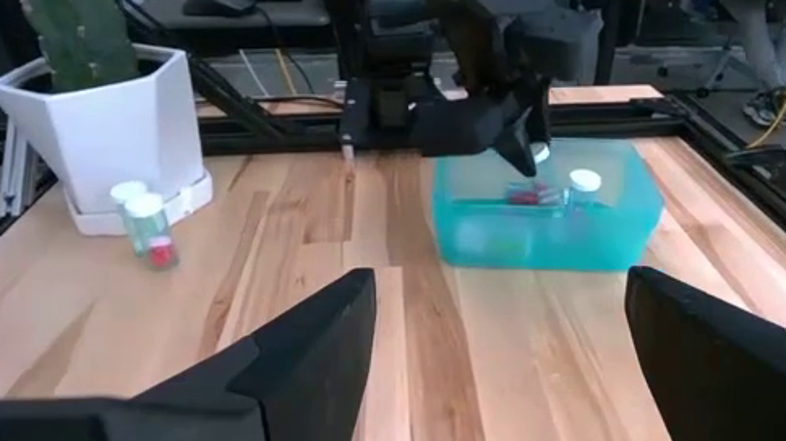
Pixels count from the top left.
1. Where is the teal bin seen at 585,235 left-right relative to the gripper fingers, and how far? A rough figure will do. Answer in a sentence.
The left/right displacement of the teal bin seen at 585,235 relative to the tool tip is 0.09 m to the right.
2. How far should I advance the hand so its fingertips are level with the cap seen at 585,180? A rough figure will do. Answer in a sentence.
Counting only the direction the gripper points, the cap seen at 585,180 is ahead of the jaw tips by 0.32 m.
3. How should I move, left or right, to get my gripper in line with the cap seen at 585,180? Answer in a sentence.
To grasp the cap seen at 585,180, the jaws have to slide right.
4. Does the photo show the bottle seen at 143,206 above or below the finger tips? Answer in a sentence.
In the photo, the bottle seen at 143,206 is above the finger tips.
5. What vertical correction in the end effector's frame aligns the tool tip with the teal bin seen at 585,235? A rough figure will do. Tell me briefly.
You'd move 0.12 m down.
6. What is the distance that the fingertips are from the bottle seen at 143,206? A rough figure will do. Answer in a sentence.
The bottle seen at 143,206 sits 0.38 m from the gripper's fingertips.
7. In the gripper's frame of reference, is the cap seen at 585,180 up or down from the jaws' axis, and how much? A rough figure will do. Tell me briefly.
Move the gripper 0.08 m down.
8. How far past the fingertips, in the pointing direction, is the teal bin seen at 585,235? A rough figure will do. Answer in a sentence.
The gripper's remaining advance to be level with the teal bin seen at 585,235 is 0.28 m.
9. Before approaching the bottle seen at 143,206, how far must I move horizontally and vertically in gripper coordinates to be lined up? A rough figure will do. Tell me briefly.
You'd move 0.25 m to the left and 0.09 m down.
